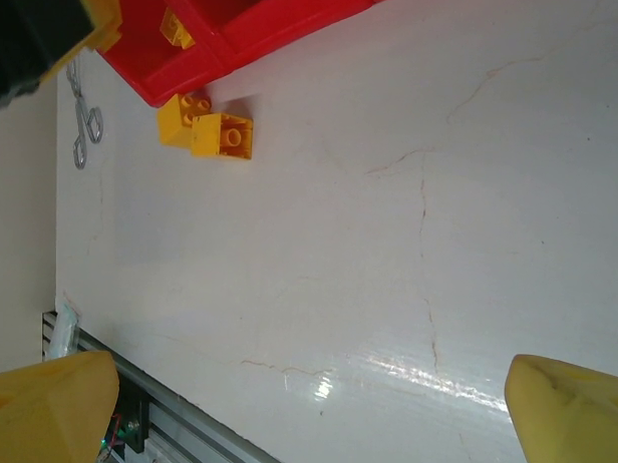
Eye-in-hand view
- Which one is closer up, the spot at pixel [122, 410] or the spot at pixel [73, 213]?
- The spot at pixel [122, 410]
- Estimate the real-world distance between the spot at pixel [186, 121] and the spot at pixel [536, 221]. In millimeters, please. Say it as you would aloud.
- Two hundred sixty-eight millimetres
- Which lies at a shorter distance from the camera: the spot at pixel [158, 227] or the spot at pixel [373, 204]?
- The spot at pixel [373, 204]
